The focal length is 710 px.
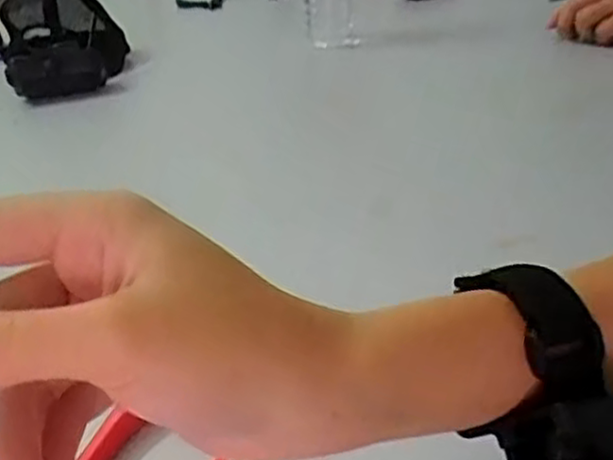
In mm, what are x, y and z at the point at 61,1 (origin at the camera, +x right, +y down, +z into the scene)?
(-322, -300, 922)

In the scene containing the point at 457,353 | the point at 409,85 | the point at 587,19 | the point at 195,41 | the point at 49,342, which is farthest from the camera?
the point at 195,41

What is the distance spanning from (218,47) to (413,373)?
969 mm

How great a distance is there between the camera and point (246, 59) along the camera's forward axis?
1069mm

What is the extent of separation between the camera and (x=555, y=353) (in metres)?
0.22

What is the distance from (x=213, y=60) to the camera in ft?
3.66

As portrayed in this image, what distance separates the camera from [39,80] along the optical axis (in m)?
0.82

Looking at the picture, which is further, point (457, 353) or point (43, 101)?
point (43, 101)

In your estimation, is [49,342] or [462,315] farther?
[462,315]

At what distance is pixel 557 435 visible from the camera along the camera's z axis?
0.20 m

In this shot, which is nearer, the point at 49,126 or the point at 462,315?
the point at 462,315

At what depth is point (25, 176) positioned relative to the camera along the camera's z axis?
0.80 metres

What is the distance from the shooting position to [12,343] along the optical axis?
0.552 feet

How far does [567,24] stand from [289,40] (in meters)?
0.37

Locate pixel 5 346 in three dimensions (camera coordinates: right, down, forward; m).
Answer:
(-0.072, 0.028, 0.168)

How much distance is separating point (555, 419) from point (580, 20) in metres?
0.69

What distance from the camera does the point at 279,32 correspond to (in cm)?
98.2

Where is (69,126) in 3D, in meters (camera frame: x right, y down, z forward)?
(-0.286, -0.126, 0.850)

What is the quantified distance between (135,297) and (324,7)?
783 mm

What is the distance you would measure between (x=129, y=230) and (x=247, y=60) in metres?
0.92

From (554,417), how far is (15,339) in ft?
0.48

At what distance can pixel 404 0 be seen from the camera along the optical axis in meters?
1.11

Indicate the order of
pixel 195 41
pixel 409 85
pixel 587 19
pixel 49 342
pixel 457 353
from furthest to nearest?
1. pixel 195 41
2. pixel 409 85
3. pixel 587 19
4. pixel 457 353
5. pixel 49 342
